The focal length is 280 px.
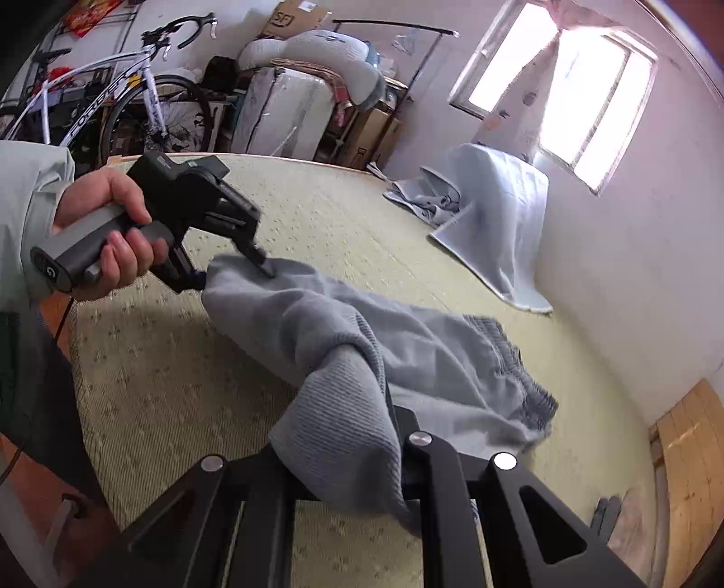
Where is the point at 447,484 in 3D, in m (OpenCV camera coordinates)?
(0.023, 0.046, 0.059)

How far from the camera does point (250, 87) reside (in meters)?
0.983

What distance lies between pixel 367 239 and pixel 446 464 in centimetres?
59.8

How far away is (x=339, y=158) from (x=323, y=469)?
1.683 m

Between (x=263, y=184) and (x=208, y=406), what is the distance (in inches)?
22.98

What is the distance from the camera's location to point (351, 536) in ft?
0.606

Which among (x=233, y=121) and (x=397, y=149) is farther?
(x=397, y=149)

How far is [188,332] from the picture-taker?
26.2 cm

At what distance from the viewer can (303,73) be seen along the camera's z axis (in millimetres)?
871

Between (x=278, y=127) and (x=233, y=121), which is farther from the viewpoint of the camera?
(x=233, y=121)

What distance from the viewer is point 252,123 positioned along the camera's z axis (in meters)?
0.969

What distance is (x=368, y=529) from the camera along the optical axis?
19.5 cm

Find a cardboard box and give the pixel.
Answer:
(294, 17)

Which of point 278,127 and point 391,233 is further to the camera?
point 278,127

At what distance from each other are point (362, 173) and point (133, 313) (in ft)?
3.882

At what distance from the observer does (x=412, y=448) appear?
77 mm

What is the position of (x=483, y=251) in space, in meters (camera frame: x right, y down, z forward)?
(0.444, -0.200, 0.891)

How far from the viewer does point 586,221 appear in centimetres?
96.9

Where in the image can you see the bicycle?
(97, 108)
